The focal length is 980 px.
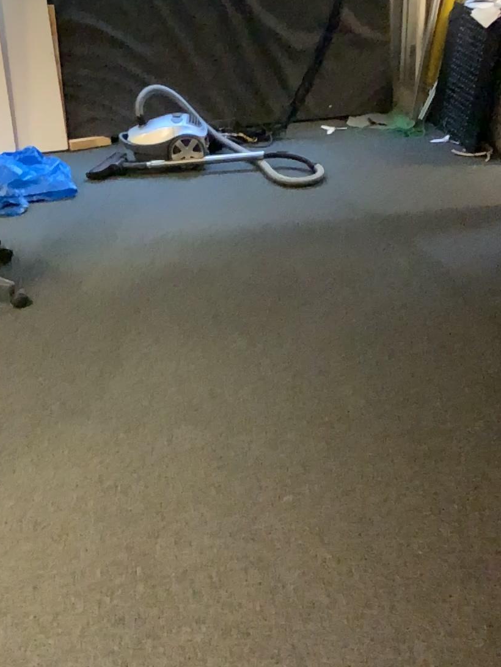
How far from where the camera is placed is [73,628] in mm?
1967

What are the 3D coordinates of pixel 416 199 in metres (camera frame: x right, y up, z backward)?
(0.68, 0.55, -3.95)

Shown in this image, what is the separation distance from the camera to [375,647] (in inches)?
75.1

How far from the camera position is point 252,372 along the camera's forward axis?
280 centimetres

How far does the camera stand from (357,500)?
7.51 ft

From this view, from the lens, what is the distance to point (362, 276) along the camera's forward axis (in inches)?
131

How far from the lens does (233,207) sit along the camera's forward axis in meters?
3.90

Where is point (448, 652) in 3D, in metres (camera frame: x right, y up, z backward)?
(0.37, -0.60, -1.89)

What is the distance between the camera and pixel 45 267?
3453 mm

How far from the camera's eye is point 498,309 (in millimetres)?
3098

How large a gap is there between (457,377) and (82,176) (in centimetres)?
213

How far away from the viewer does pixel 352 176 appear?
4195 millimetres

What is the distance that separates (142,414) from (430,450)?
76 centimetres

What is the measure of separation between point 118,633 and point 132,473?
517mm

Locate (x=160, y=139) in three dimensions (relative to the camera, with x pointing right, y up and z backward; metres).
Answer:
(-0.41, 0.87, -4.34)
